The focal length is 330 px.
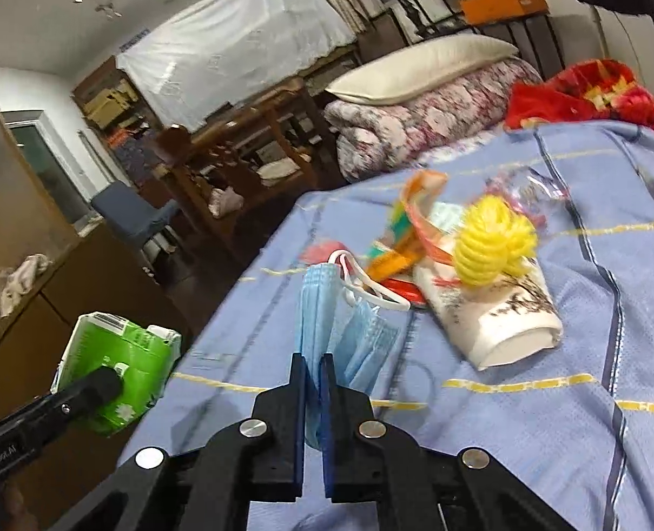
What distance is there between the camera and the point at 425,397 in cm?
18.5

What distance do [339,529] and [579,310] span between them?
0.191 meters

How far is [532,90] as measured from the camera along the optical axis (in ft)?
2.540

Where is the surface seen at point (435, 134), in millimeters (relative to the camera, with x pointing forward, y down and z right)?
(920, -396, 330)

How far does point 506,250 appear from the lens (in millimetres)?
154

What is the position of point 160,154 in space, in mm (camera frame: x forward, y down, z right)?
(1073, -414, -604)

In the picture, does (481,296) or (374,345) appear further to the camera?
(481,296)

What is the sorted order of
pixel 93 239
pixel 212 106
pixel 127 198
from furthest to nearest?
pixel 212 106 → pixel 127 198 → pixel 93 239

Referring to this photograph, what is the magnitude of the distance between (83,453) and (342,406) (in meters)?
0.772

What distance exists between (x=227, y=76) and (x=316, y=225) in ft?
9.428

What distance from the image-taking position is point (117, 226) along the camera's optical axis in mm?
2084

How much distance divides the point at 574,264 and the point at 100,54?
3.922 metres

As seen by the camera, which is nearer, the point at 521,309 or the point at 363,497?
the point at 363,497

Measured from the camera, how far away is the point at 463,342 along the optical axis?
173mm

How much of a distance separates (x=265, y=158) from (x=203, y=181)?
5.416 feet

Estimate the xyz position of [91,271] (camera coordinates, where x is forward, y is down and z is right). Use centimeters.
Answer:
(91.8, 1.0, -78.6)

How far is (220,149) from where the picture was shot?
0.995 metres

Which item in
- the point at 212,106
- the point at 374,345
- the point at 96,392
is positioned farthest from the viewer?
the point at 212,106

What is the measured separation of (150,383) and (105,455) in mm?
683

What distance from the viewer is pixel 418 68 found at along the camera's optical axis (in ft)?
3.079

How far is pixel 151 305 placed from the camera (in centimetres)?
121.4

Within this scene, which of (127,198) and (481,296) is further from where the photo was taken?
(127,198)

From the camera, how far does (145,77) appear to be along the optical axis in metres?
2.403
